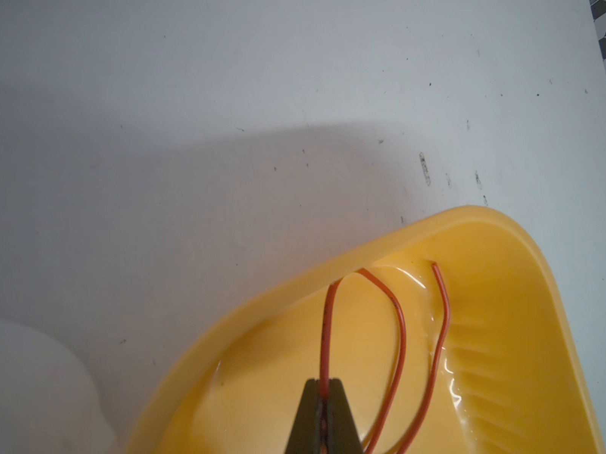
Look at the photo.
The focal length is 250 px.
The spot at pixel (430,343) or the spot at pixel (85,59), which one's closer? Answer: the spot at pixel (85,59)
What's the camera depth reading for the spot at pixel (102,373)? No need to be exact. Answer: ~10 centimeters
Who's farther from the camera here, the spot at pixel (117,313) or the spot at pixel (413,138)? Answer: the spot at pixel (413,138)
How far off is the spot at pixel (75,253) from whoever took this picture? No need to be exact. Answer: ~10 centimeters
Distance of the spot at pixel (273,112) from the lens? No need to be exact. Answer: ~15 centimeters
For the log: distance between the spot at pixel (413,138) and the spot at pixel (273,112)? No need to be exact. Answer: ~10 centimeters
